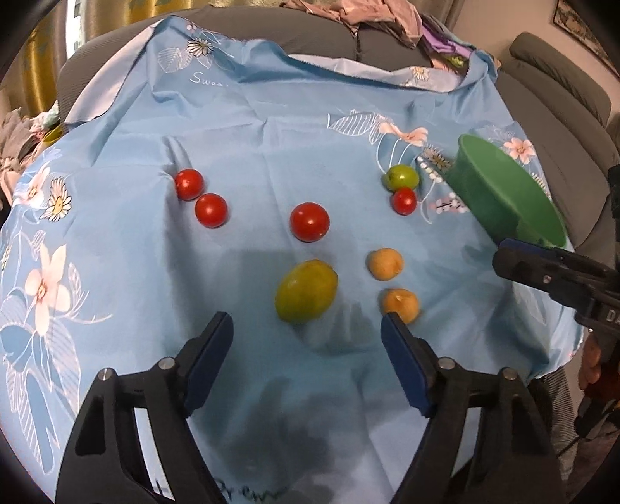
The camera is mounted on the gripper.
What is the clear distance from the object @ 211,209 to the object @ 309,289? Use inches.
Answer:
Approximately 3.0 in.
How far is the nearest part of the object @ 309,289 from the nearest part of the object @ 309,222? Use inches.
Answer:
Approximately 1.3 in.
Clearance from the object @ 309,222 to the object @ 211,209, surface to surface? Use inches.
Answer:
Approximately 2.1 in.
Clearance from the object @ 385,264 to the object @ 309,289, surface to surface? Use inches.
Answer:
Approximately 1.6 in.
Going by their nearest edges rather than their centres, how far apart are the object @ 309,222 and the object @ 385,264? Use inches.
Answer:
Approximately 1.5 in.
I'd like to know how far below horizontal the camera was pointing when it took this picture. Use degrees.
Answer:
Approximately 56°.
